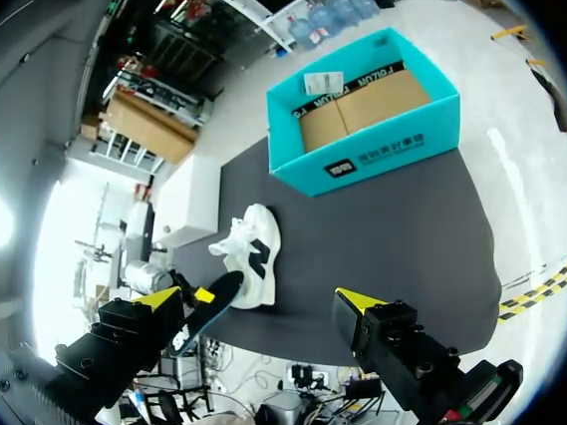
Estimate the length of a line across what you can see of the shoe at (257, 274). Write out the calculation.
True size ~ 25.1 cm
Endpoints: (236, 219), (270, 305)
Apparent size = sqrt((270 - 236)**2 + (305 - 219)**2) = 92 px
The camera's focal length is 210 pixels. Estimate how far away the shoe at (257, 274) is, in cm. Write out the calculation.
Distance from the camera = focal length * true size / apparent size = 210 * 25.1 / 92 = 57.3 cm
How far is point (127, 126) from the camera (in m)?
2.87
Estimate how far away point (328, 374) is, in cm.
88.0
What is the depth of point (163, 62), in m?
3.38
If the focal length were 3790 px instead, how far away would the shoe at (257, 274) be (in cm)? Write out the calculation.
Distance from the camera = focal length * true size / apparent size = 3790 * 25.1 / 92 = 1034.0 cm
